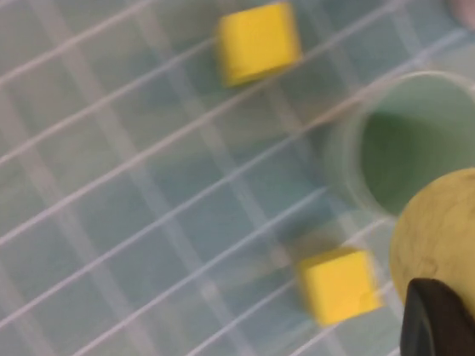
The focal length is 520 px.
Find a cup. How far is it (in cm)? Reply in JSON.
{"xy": [425, 127], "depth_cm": 31.4}
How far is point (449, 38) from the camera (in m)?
0.35
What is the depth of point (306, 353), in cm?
32.8
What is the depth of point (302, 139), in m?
0.33
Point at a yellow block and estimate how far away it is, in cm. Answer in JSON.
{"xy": [258, 42], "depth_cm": 29.1}
